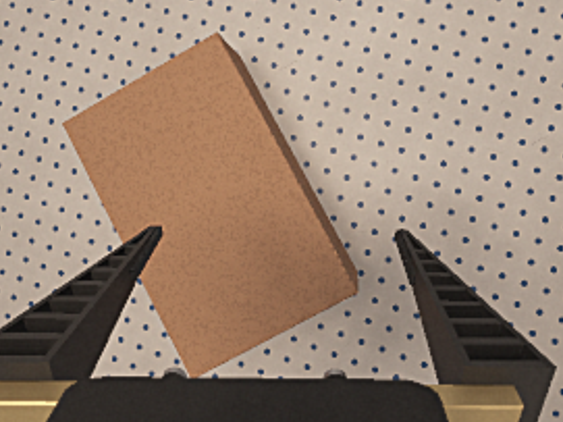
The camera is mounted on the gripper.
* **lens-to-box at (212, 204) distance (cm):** 25
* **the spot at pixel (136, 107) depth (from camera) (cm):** 26
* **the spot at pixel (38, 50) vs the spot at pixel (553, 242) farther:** spot at pixel (38, 50)
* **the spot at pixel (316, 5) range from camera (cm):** 28
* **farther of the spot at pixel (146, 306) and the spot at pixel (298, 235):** spot at pixel (146, 306)
